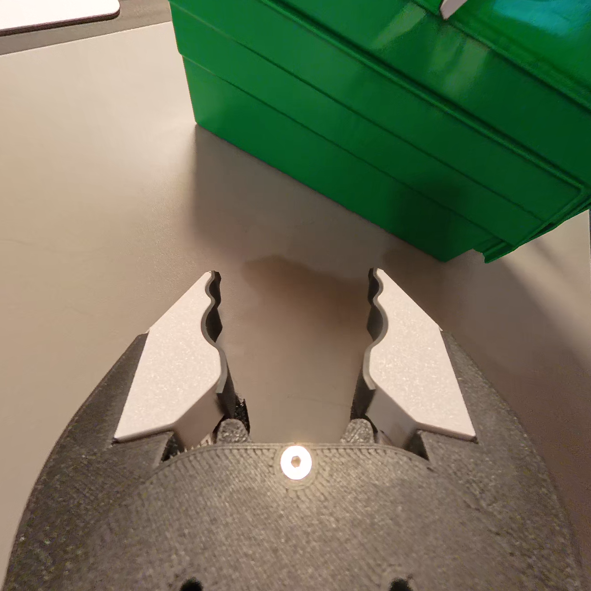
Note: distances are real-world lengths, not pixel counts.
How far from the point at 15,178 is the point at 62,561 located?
21.9 centimetres

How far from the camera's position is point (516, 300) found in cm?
24.2

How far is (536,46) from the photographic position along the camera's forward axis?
0.105 meters

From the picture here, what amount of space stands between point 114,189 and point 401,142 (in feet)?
0.651

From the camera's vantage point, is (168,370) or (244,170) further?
(244,170)

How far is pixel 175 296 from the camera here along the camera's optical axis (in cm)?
15.6

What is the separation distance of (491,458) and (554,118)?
0.528 feet

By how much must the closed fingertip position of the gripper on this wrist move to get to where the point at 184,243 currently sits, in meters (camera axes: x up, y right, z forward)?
(0.021, -0.078, 0.021)

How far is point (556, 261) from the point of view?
290mm

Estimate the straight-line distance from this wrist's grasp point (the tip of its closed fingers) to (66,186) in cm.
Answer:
16.5

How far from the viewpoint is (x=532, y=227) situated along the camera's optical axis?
0.168 m

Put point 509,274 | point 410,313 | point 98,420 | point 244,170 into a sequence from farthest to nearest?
point 509,274, point 244,170, point 410,313, point 98,420

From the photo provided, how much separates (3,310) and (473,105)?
0.878 feet

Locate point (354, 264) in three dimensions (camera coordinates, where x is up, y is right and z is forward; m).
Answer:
(0.026, 0.049, 0.207)

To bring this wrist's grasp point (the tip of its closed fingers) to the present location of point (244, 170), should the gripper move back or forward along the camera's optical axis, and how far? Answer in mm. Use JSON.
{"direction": "forward", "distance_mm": 65}

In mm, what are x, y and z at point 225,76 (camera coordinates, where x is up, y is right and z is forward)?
(152, -48, 172)

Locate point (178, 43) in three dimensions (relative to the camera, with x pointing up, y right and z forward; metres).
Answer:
(0.168, -0.078, 0.165)

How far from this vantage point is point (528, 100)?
119 mm

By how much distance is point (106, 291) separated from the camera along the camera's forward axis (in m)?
0.147

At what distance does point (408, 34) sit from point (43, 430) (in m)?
0.255

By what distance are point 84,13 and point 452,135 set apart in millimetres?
356

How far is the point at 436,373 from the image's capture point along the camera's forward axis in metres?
0.073

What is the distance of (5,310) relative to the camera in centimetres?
13.0

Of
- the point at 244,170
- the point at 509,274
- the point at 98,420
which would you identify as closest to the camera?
the point at 98,420

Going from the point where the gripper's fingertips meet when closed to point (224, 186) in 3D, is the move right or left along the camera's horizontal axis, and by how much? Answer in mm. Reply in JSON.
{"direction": "left", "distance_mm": 59}

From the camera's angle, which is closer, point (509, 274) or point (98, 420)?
point (98, 420)
